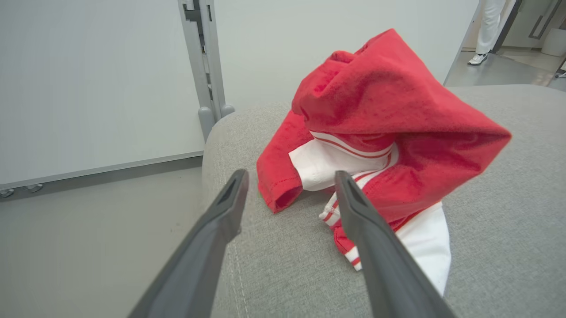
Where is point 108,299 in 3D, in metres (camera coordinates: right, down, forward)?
(-0.379, 0.311, 0.456)

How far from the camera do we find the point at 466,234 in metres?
0.19

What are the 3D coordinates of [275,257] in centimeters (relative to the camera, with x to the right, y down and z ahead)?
(-0.6, 9.0, 19.4)

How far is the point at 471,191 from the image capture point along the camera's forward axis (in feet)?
0.77

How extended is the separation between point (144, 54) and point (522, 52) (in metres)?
4.59

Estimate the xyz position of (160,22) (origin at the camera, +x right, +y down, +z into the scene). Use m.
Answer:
(-0.297, -0.329, 0.518)

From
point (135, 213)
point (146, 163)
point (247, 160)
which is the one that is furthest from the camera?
point (146, 163)

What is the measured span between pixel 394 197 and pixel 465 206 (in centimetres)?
12.8

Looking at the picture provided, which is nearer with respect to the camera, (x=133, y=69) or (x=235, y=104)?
(x=133, y=69)

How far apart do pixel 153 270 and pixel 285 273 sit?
1.570 ft

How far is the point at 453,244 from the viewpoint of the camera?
0.615 ft

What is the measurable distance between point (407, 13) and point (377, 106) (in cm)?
79.4

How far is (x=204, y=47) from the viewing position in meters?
0.58

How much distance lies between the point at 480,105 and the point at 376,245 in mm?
510

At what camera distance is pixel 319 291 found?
6.58 inches

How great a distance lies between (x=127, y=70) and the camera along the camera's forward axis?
21.69 inches

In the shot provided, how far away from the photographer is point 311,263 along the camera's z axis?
0.18m

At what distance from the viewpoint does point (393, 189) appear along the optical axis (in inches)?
6.18

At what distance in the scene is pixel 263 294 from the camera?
0.18m

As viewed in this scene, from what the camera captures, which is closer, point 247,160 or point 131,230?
point 247,160

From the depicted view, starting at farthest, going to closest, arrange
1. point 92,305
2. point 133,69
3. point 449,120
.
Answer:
1. point 133,69
2. point 92,305
3. point 449,120

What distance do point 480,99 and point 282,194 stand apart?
50.0 centimetres

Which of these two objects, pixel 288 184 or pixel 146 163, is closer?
pixel 288 184
